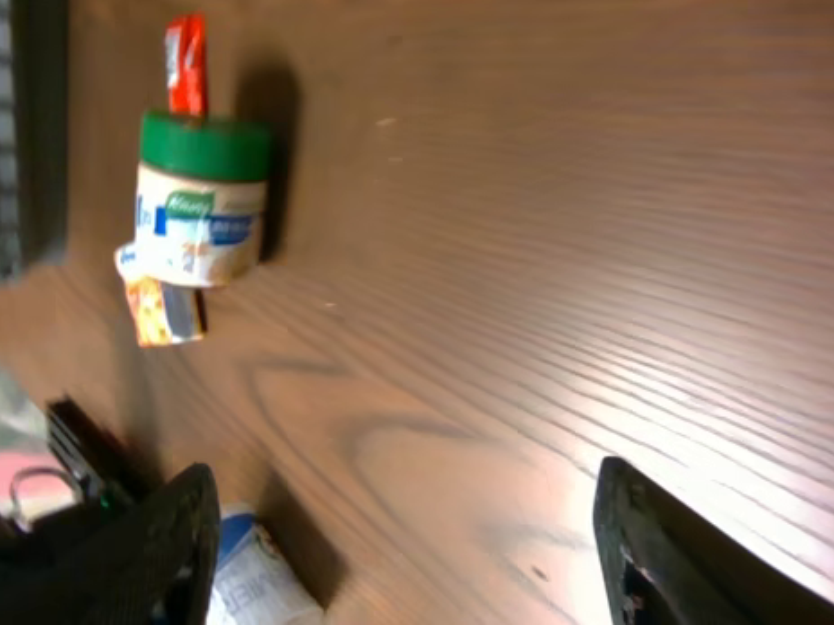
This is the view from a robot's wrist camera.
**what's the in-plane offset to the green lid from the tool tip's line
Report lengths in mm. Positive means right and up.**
-93, +20

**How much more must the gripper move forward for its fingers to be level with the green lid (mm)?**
215

